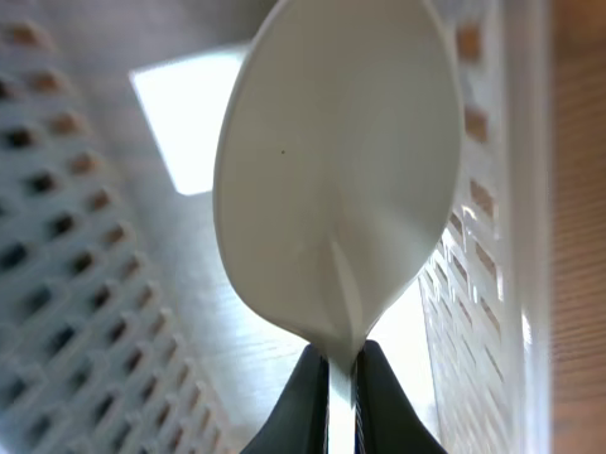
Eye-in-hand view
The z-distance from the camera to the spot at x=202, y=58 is 14.3 centimeters.
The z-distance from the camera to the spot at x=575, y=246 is 16.1 centimeters.
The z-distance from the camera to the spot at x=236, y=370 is 19.7 centimeters.
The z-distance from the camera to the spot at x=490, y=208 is 15.4 centimeters.
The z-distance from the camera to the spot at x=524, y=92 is 13.9 centimeters.
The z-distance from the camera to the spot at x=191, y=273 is 17.7 centimeters.
